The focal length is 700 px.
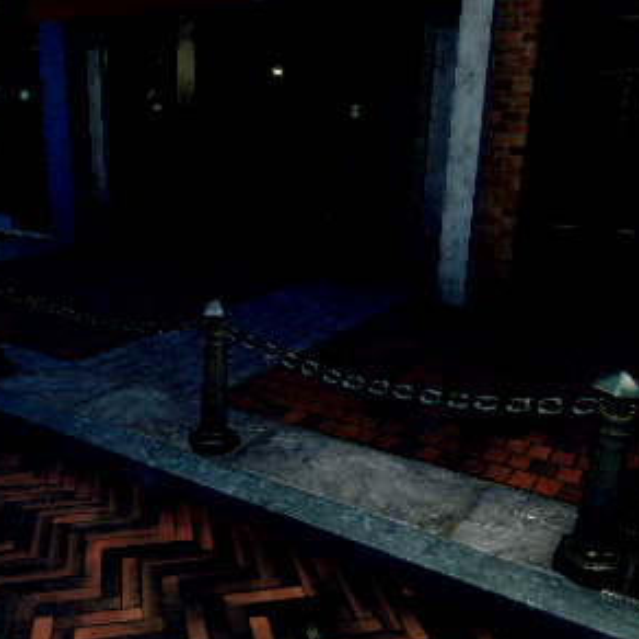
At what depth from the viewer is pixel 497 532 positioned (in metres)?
3.29

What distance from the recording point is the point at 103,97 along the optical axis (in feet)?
30.8

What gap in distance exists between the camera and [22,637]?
2.61m

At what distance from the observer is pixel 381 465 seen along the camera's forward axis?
386cm

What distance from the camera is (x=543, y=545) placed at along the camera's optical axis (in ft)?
10.5

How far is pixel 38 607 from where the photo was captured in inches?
109

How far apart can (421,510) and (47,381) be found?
2810 millimetres

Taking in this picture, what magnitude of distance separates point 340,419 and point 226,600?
174 centimetres

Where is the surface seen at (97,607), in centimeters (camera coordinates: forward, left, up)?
(281, 93, -120)

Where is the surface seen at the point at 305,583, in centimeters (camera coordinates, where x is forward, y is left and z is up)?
(306, 8, -116)

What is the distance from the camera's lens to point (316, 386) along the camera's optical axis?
500 cm

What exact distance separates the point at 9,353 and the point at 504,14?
210 inches

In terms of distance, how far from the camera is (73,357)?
17.5ft

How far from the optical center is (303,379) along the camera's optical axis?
5112 millimetres

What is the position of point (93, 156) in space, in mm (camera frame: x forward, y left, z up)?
(9819, 3297, 2335)

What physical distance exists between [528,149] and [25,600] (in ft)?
19.6
